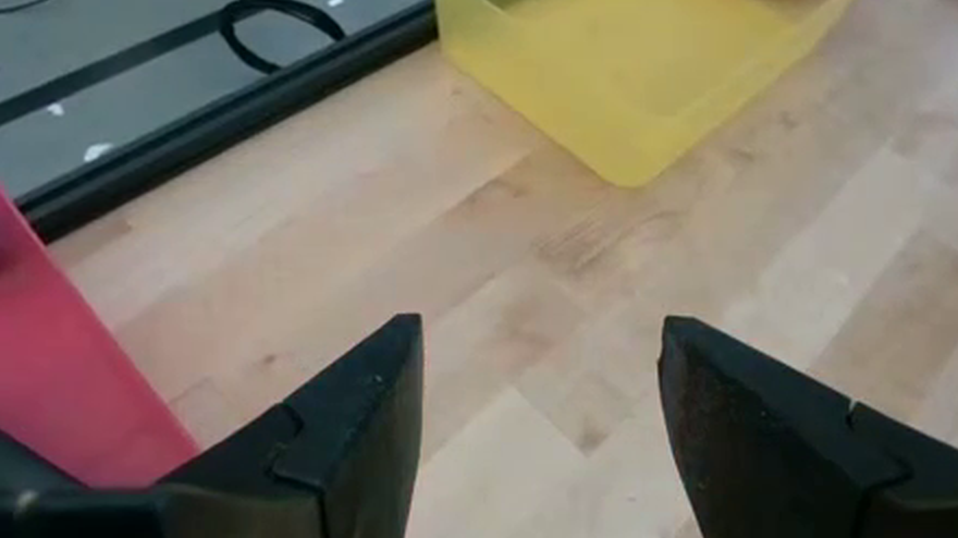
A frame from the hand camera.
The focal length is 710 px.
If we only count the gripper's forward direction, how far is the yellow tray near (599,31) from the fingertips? approx. 41.8 cm
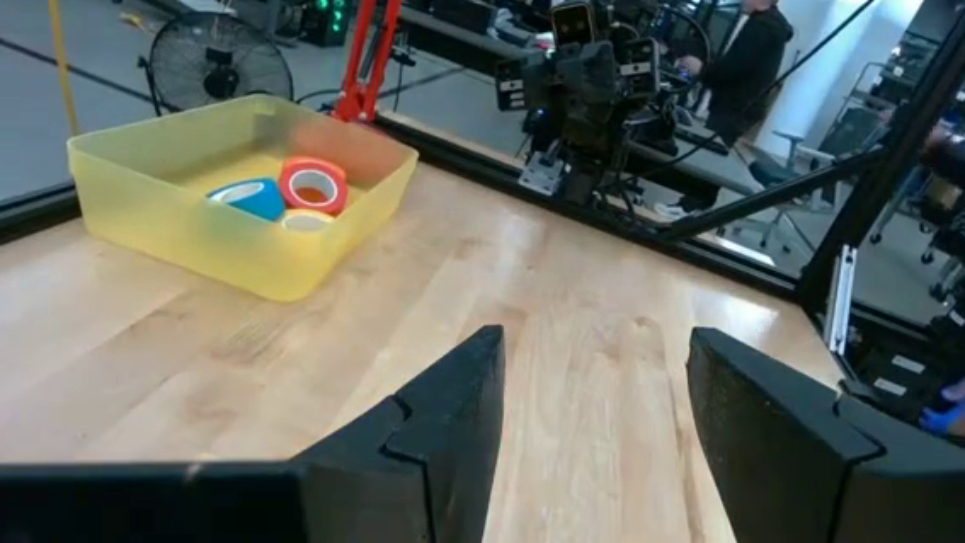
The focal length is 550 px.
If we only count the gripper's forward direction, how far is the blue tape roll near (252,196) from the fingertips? approx. 33.1 cm
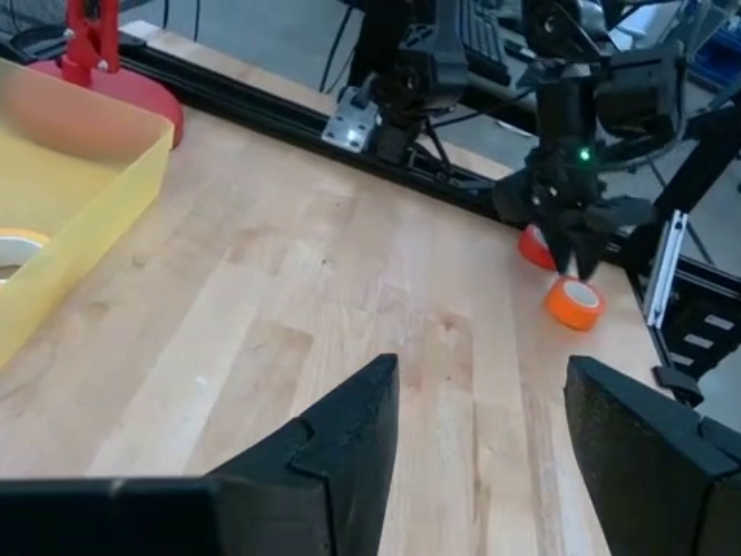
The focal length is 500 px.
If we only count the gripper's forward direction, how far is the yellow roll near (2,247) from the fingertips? approx. 21.5 cm
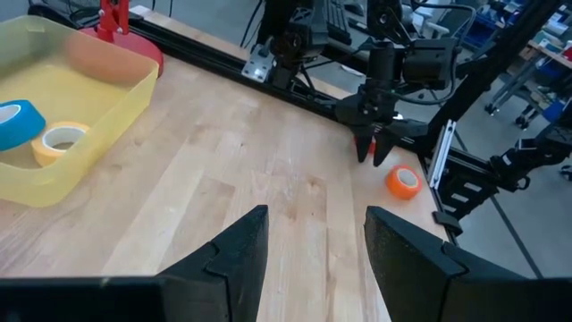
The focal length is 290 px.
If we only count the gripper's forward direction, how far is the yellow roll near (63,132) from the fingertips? approx. 22.9 cm
